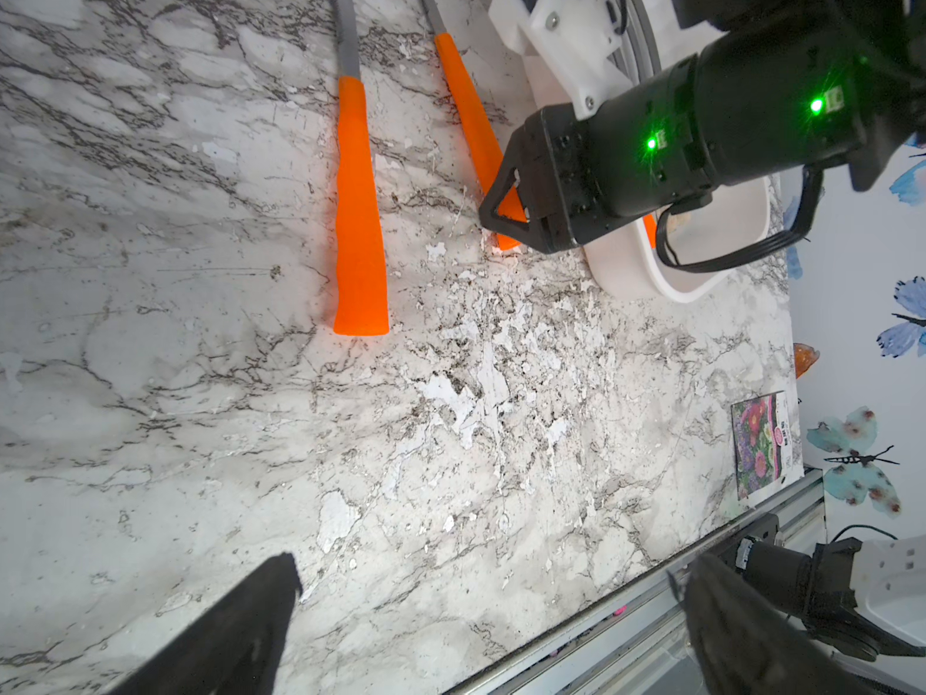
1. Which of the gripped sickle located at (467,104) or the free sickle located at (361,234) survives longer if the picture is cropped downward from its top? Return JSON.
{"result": "the free sickle"}
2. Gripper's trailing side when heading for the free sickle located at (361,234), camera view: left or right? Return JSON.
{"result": "right"}
